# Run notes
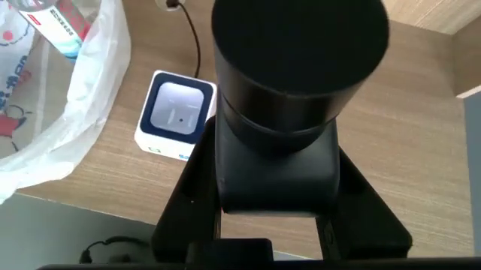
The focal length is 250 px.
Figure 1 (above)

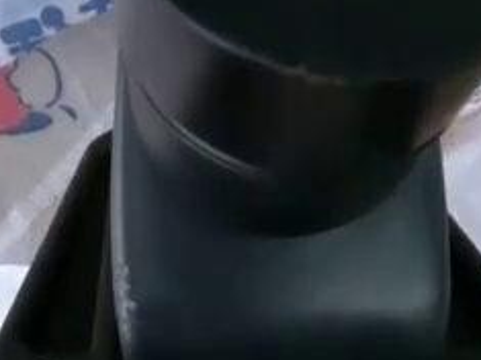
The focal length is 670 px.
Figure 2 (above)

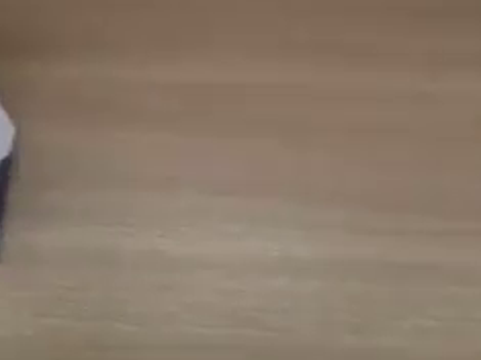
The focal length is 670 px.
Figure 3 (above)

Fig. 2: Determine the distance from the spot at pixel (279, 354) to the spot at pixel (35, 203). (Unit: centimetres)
roughly 21.6 centimeters

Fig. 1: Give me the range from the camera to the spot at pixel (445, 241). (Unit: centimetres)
roughly 39.7 centimeters

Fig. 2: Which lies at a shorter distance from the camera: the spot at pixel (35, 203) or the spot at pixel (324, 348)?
the spot at pixel (324, 348)

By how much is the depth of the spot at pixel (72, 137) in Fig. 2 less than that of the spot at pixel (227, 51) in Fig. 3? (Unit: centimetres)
24.7 centimeters

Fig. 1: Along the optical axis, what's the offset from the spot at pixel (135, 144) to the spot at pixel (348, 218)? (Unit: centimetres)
roughly -30.3 centimeters

